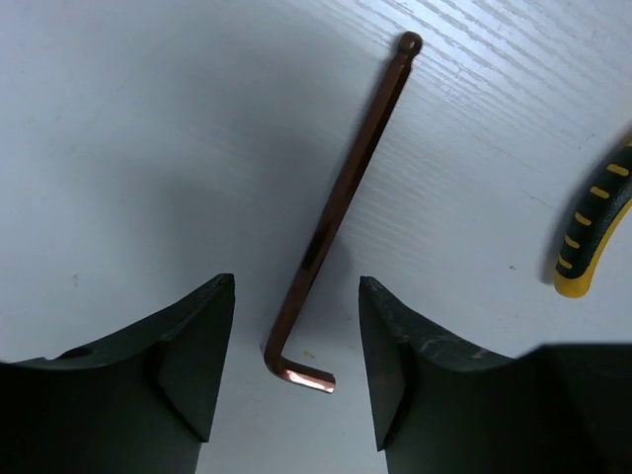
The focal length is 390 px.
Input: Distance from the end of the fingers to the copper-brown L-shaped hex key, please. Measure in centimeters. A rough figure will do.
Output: 7 centimeters
